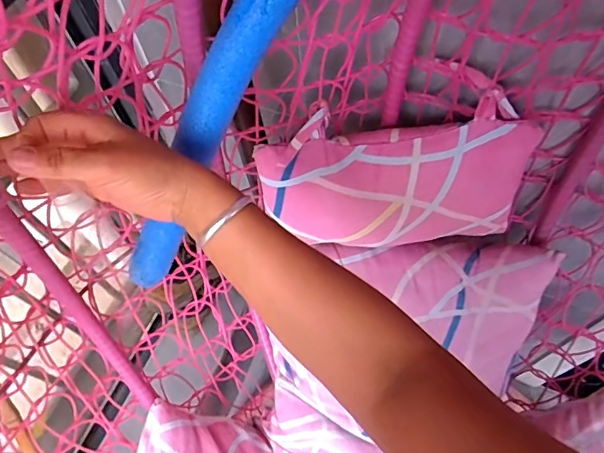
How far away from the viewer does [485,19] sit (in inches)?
15.99

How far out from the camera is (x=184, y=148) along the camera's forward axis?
378 mm

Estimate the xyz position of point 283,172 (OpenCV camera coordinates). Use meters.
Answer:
(-0.023, -0.064, 0.554)

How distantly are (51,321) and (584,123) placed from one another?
63.1cm

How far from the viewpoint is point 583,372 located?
2.301ft

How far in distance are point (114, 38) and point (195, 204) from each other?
127mm

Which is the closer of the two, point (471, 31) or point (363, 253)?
point (471, 31)

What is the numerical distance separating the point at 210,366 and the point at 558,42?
0.623 meters

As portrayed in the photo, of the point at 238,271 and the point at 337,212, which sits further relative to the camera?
the point at 337,212

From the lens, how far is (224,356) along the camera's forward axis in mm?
749

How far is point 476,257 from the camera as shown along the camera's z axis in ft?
2.195

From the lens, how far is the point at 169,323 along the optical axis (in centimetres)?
67.3

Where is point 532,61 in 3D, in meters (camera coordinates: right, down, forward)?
(0.237, -0.171, 0.485)

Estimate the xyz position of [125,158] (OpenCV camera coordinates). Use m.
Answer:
(-0.115, -0.044, 0.304)

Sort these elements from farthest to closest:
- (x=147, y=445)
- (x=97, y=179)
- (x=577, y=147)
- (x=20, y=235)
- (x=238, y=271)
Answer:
(x=147, y=445), (x=577, y=147), (x=20, y=235), (x=238, y=271), (x=97, y=179)

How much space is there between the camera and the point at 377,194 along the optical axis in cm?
57.3

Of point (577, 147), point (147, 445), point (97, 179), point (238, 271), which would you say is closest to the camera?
point (97, 179)

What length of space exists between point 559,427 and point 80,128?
0.711 metres

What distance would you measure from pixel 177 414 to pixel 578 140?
623 millimetres

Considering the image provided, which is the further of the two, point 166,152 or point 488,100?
point 488,100

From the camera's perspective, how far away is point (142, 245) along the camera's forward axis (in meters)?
0.428

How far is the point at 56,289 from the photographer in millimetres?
499

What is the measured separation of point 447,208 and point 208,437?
1.502 feet
